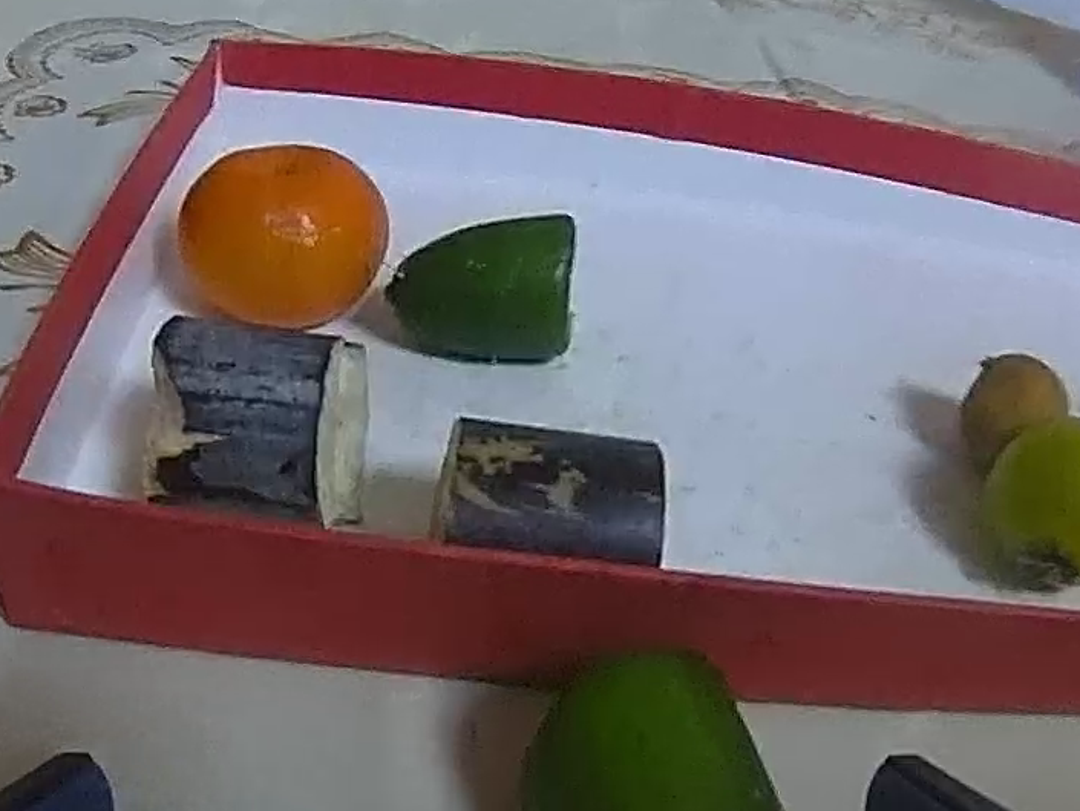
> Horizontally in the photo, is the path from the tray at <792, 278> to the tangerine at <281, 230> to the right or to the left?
left
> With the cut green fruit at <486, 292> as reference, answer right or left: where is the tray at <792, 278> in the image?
right
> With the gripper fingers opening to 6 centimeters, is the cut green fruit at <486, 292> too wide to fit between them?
no
